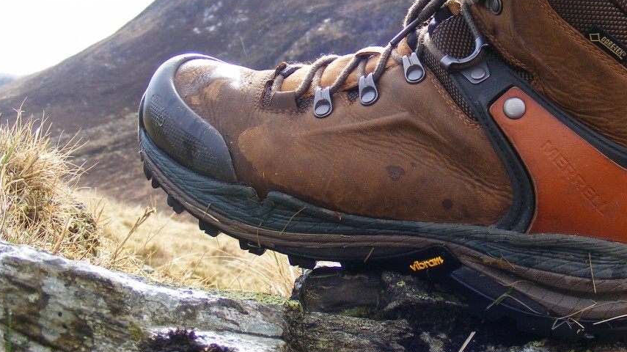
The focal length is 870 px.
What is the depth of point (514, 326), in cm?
46.4
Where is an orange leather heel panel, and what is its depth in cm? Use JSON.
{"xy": [600, 179], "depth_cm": 44.0}
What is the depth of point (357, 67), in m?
0.493
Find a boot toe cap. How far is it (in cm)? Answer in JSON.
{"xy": [183, 124], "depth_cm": 51.0}
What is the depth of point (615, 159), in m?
0.440
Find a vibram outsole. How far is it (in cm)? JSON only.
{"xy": [456, 259], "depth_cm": 46.1}
